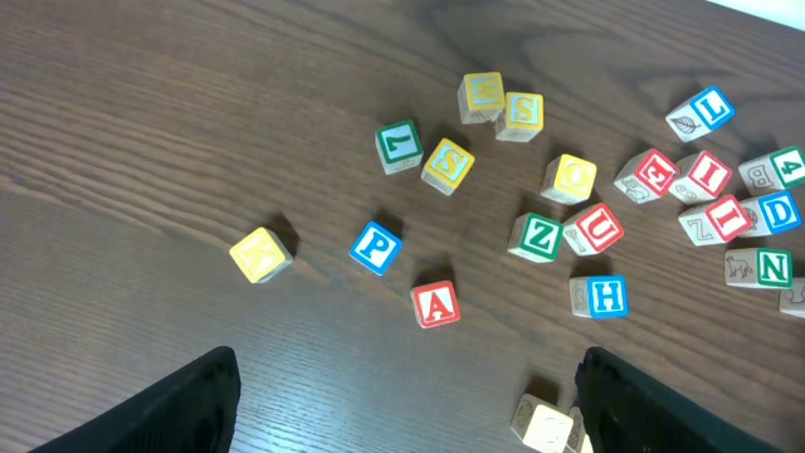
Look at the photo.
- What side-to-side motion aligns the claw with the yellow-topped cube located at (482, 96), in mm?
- 61 mm to the right.
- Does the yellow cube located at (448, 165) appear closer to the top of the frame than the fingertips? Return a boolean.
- True.
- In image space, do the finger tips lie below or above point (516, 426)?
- Above.
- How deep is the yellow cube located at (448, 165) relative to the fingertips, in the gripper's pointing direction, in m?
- 0.232 m.
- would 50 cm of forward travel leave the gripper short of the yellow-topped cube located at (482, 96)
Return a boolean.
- False
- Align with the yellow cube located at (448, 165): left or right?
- Right.
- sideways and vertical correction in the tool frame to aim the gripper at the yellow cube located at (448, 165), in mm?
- 33 mm to the right, 24 mm down.
